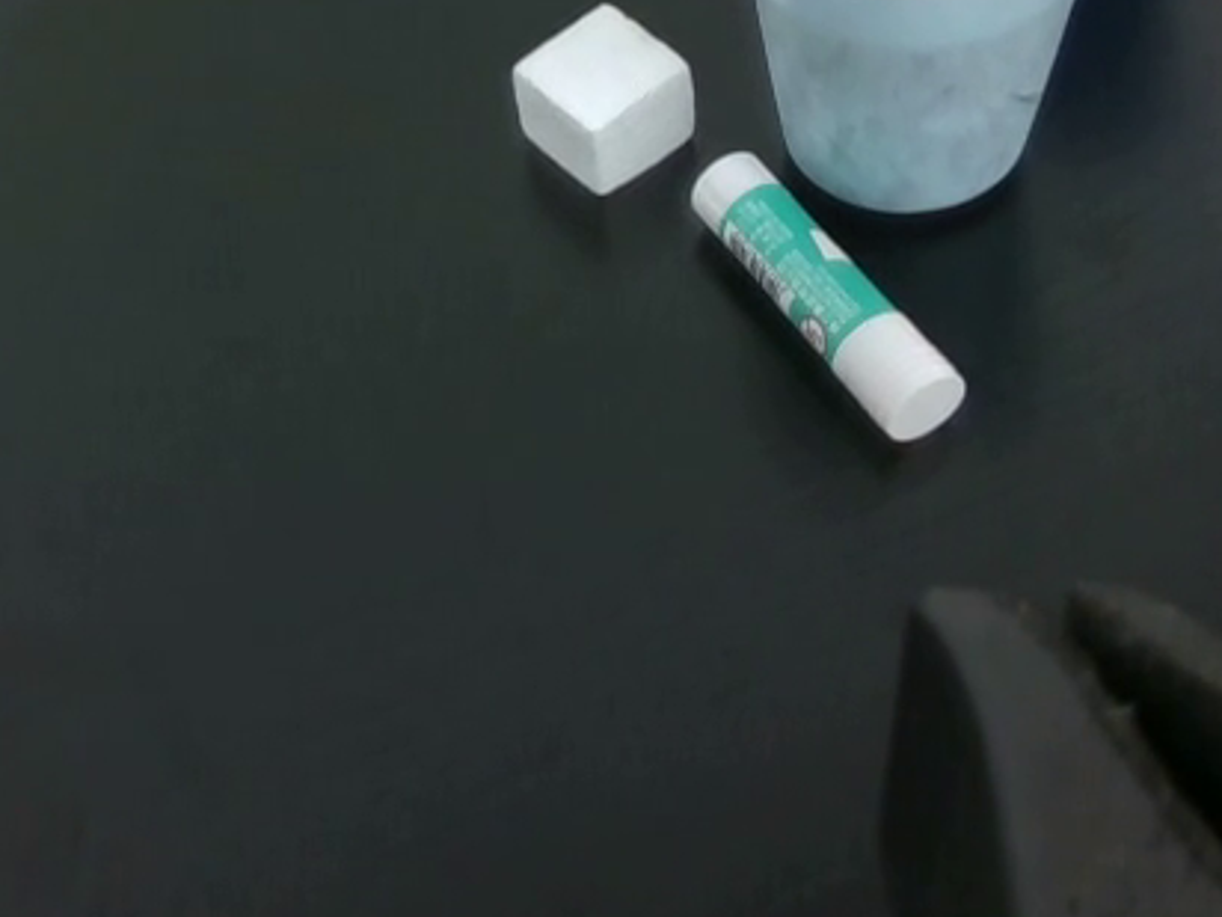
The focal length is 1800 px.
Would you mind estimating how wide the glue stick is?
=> about 0.020 m
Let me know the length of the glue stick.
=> about 0.089 m
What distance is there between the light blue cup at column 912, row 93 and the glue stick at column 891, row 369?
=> about 0.065 m
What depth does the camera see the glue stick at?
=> about 0.412 m
